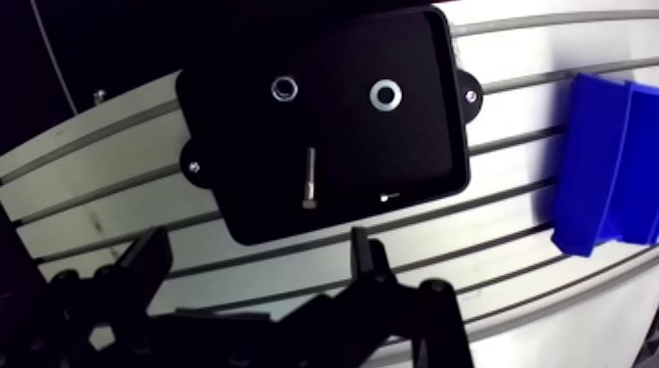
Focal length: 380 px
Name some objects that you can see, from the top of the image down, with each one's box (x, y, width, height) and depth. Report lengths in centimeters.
- black plastic tray: [177, 7, 292, 238], 27.8 cm
- blue plastic bin: [552, 74, 107, 182], 23.7 cm
- silver metal washer: [271, 76, 27, 26], 25.8 cm
- silver metal washer: [370, 79, 32, 33], 26.5 cm
- silver metal bolt: [303, 148, 15, 61], 28.6 cm

